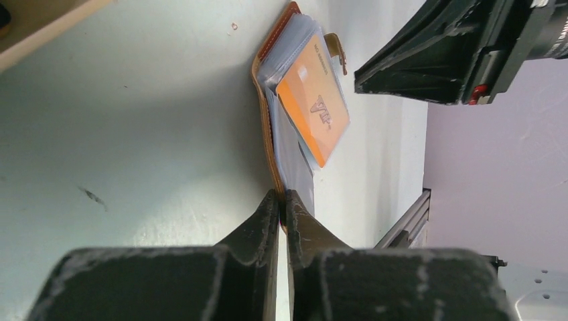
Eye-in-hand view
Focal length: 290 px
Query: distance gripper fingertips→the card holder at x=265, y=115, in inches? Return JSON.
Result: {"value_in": 1.8}
